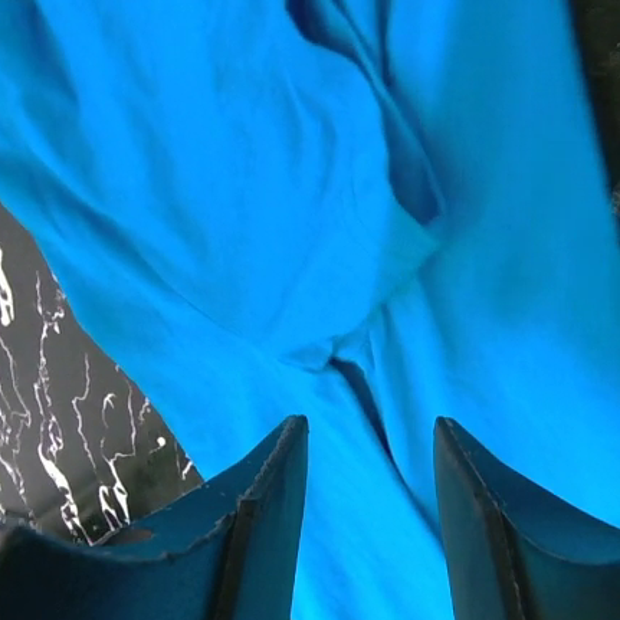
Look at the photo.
> Could you estimate how far the turquoise cloth at x=269, y=193 is from the fingertips of the gripper?
A: 36.2 centimeters
B: 18.8 centimeters
C: 69.4 centimeters
D: 9.8 centimeters
D
